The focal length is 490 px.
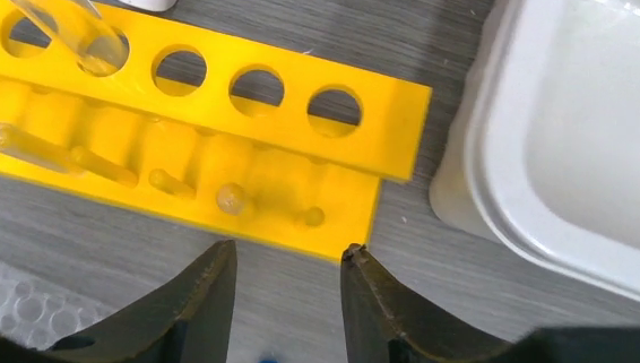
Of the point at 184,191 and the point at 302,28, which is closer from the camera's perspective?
the point at 184,191

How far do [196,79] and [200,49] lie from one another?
0.298 feet

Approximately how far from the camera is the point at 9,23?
7.60 inches

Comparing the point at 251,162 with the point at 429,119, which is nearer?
the point at 251,162

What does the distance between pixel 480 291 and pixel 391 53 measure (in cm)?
14.6

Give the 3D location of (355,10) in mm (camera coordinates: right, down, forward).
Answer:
(21, -102, 297)

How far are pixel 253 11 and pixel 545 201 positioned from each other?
203mm

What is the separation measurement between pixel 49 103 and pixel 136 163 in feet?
0.194

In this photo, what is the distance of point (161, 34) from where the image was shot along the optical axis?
0.634ft

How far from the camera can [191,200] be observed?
259mm

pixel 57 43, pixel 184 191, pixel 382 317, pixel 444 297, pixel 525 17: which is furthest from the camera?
pixel 444 297

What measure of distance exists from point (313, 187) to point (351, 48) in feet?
0.294

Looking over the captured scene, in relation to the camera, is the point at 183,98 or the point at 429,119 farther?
the point at 429,119

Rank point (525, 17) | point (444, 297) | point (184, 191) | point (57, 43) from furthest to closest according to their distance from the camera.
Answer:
point (444, 297) > point (184, 191) > point (57, 43) > point (525, 17)

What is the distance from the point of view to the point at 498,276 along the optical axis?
0.916 feet

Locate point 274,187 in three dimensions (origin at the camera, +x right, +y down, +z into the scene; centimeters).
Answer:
(-2.5, 0.3, 26.3)

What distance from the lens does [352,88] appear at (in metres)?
0.196

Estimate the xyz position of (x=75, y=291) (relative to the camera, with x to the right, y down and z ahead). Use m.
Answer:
(-0.136, 0.061, 0.262)

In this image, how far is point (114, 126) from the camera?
0.262 m

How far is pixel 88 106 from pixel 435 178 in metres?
0.192

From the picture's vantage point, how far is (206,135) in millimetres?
265

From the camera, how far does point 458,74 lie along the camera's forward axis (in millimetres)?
296

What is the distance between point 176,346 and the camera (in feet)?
0.247
